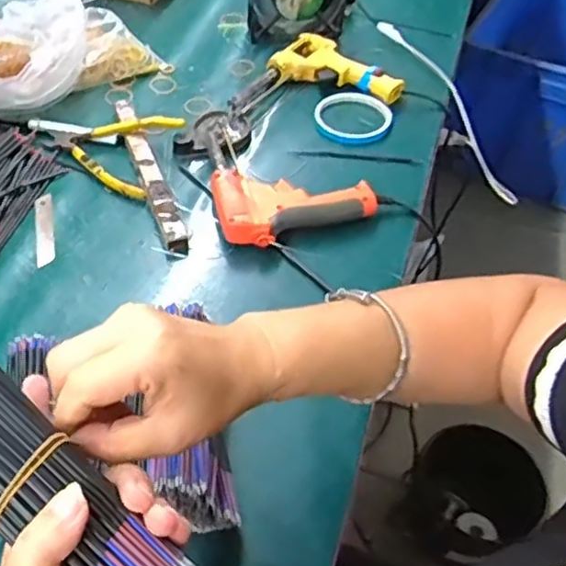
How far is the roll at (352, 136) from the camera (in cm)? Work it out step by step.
Opposite edges: (313, 117), (393, 117)
Real size across the view ~ 9.2 cm
Apparent size = 393 - 313 = 80 px
Focal length ~ 670 px
Distance = focal length * real size / apparent size = 670 * 9.2 / 80 = 77.0 cm
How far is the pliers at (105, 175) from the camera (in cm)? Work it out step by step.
Opposite edges: (61, 146), (185, 122)
Real size across the view ~ 13.7 cm
Apparent size = sqrt((185 - 61)**2 + (146 - 122)**2) = 126 px
Distance = focal length * real size / apparent size = 670 * 13.7 / 126 = 72.8 cm
